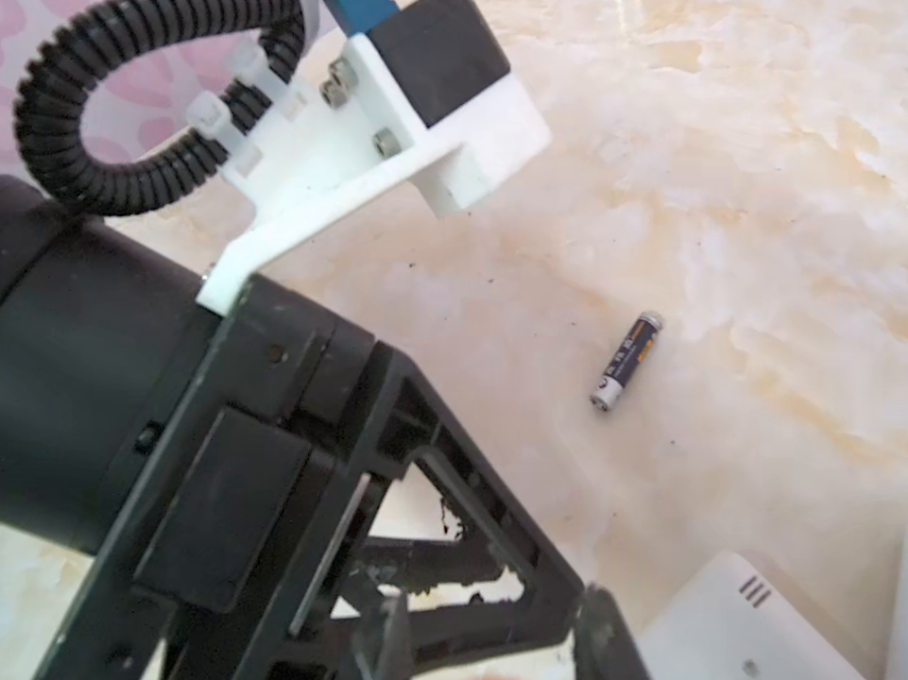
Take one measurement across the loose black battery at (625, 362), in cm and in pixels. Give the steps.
Physical span ~ 4.5 cm
Endpoints: (596, 408), (655, 315)
Apparent span = sqrt((655 - 596)**2 + (408 - 315)**2) = 110 px
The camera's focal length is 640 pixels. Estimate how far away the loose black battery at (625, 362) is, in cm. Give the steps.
Depth = focal length * physical span / apparent span = 640 * 4.5 / 110 = 26.2 cm
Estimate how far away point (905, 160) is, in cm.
28.5
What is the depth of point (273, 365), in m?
0.103
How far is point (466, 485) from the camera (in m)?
0.133
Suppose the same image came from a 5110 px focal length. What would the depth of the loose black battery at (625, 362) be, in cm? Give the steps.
Depth = focal length * physical span / apparent span = 5110 * 4.5 / 110 = 209.0 cm
